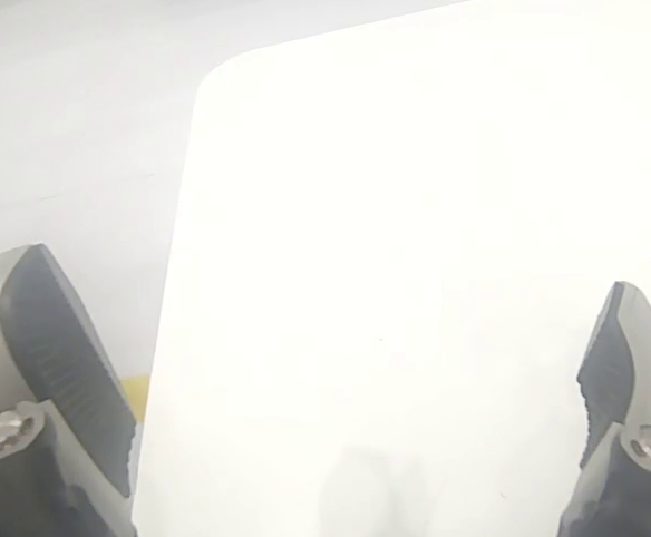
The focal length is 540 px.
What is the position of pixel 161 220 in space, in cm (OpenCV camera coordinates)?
(-42.7, -12.6, 140.5)

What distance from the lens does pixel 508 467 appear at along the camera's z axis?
0.737ft

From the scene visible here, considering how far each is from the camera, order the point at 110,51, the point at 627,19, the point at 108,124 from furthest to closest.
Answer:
1. the point at 110,51
2. the point at 108,124
3. the point at 627,19

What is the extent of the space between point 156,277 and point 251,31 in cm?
102.5

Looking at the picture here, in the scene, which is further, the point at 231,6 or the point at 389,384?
the point at 231,6

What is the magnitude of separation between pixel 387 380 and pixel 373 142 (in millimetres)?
174

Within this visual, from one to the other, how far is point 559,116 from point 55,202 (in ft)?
5.011

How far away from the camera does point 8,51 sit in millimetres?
2196

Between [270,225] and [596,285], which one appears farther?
[270,225]

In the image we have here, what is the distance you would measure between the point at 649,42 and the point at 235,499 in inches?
15.50

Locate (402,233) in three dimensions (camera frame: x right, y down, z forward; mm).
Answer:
(45, -21, 312)

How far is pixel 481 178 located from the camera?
32.2 cm

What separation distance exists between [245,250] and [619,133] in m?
0.242

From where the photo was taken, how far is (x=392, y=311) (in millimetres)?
283

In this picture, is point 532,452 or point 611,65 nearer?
point 532,452

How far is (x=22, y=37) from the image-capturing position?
7.342 feet

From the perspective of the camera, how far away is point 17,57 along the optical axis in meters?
2.145

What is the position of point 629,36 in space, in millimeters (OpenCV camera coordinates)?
(218, -167, 366)

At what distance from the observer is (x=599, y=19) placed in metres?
0.384

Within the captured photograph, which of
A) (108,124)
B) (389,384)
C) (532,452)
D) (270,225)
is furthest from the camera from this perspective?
(108,124)

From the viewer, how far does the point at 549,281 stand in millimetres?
271

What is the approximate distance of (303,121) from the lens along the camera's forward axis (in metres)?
0.394

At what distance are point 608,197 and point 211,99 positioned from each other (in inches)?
12.12
